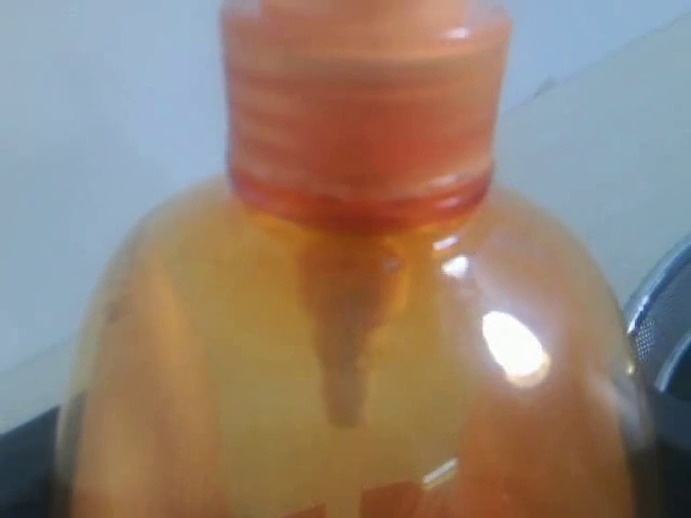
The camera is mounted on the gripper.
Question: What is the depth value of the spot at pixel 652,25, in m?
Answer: 0.460 metres

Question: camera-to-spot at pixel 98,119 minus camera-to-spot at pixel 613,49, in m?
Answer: -0.090 metres

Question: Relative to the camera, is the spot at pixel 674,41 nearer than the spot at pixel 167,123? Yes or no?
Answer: no

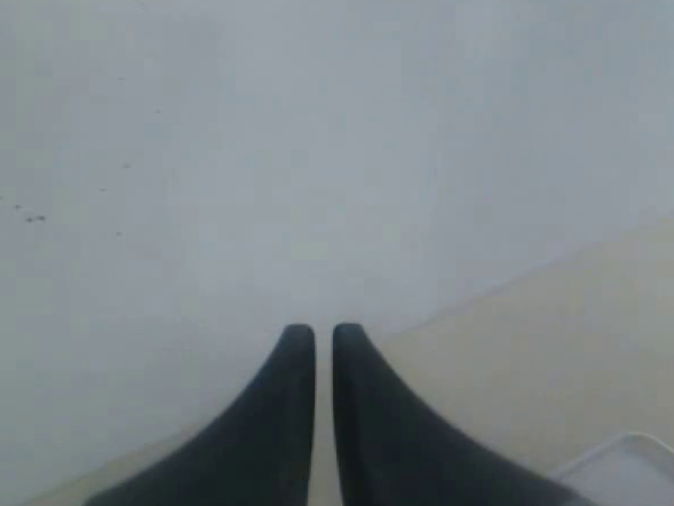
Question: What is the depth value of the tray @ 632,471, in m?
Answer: 0.606 metres

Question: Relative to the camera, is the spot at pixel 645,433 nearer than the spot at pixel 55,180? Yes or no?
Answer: no

